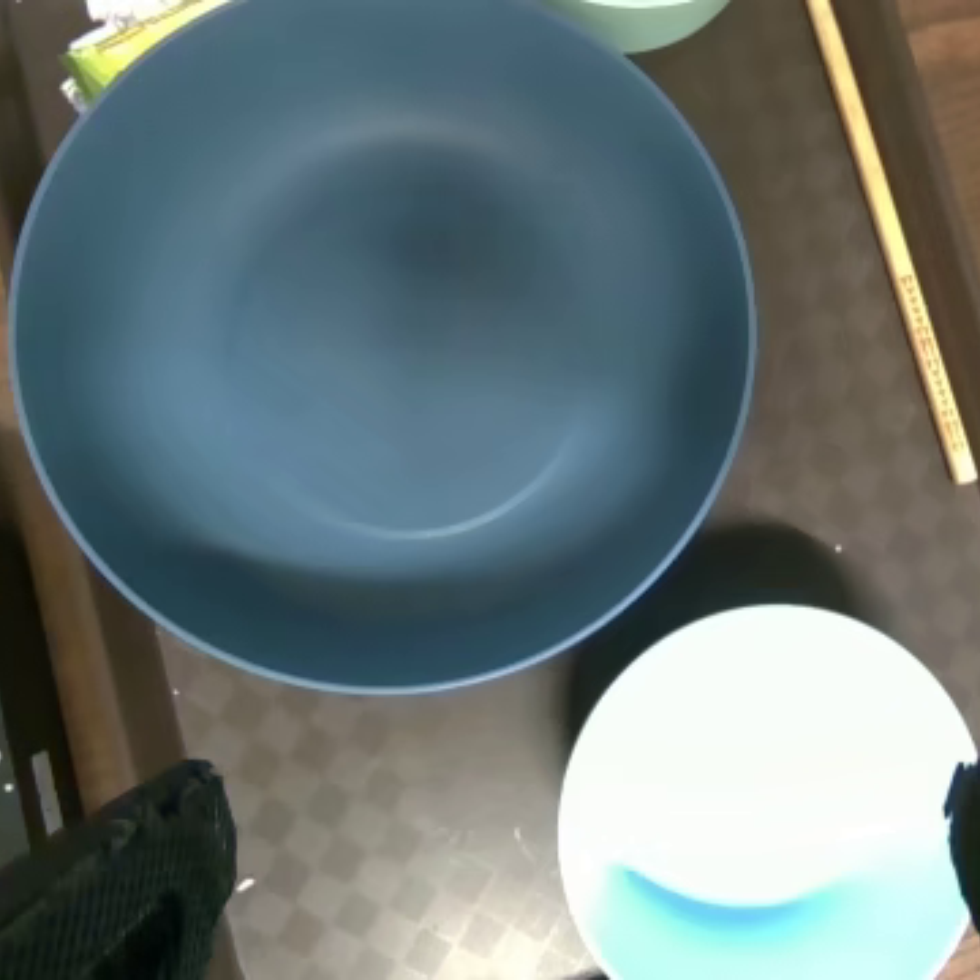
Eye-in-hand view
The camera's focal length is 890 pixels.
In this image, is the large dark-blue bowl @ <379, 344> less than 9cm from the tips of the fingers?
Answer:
No
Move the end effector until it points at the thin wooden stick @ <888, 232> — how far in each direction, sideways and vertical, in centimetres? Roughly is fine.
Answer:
right: 10, then up: 2
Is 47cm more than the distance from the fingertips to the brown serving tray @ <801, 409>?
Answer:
Yes
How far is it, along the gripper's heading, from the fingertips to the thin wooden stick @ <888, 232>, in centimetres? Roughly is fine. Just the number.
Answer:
24
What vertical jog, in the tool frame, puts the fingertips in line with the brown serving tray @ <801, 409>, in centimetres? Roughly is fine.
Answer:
down: 3
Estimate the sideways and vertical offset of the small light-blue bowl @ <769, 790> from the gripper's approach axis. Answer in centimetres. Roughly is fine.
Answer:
right: 6, then down: 14
